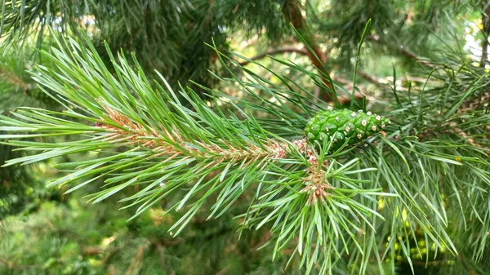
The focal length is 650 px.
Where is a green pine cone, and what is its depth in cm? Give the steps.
Pixel: (344, 126)
Opposite edges: (305, 129), (389, 122)
Apparent size = √((389 - 305)² + (129 - 122)²) = 84 px
True size ≈ 4.3 cm
Distance from the camera = focal length × true size / apparent size = 650 × 4.3 / 84 = 33.3 cm
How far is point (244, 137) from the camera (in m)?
0.310
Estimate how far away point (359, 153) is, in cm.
35.3
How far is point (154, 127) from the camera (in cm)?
29.2
